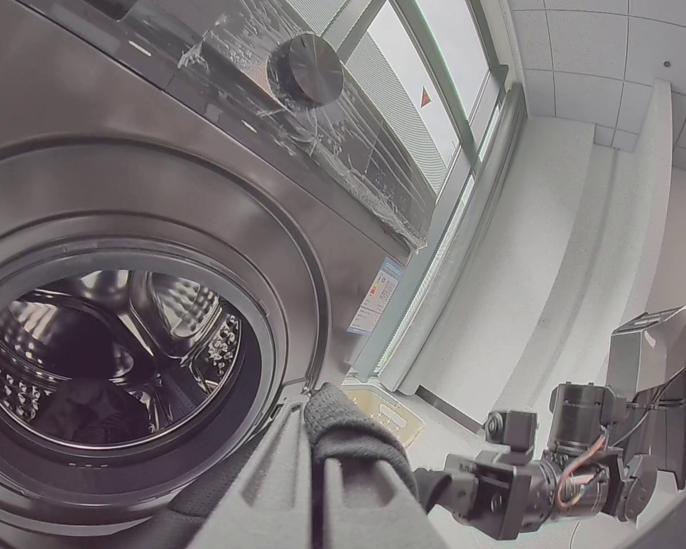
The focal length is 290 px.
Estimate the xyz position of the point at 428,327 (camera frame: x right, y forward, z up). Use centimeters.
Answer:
(63.2, 214.0, -39.6)

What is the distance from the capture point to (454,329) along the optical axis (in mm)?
2222

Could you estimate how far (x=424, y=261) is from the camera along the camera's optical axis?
2.090 metres

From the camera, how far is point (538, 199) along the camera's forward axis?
6.902 ft

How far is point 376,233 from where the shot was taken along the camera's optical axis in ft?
1.106

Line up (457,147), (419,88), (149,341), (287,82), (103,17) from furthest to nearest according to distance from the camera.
1. (457,147)
2. (419,88)
3. (149,341)
4. (287,82)
5. (103,17)

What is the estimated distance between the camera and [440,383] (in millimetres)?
2201

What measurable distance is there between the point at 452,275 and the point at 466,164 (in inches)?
34.09

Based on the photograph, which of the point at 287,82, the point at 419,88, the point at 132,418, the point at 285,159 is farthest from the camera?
the point at 419,88

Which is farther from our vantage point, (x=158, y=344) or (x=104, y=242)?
(x=158, y=344)

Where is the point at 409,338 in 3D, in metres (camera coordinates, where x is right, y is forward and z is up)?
(0.490, 2.140, -0.472)

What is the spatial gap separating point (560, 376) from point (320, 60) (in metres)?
2.540

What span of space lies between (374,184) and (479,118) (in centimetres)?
235.5

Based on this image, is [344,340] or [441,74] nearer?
[344,340]

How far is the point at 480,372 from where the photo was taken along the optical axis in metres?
2.080

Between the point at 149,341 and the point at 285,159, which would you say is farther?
the point at 149,341

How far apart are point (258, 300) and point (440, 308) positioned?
2.070 metres

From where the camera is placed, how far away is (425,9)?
1.200 m

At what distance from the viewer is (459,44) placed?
1.546 meters

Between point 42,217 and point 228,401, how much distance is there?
0.308 m

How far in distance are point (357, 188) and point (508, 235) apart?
2298 mm

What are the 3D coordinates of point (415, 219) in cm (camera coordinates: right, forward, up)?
(9.6, 37.6, 7.1)

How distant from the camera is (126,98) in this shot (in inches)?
4.82
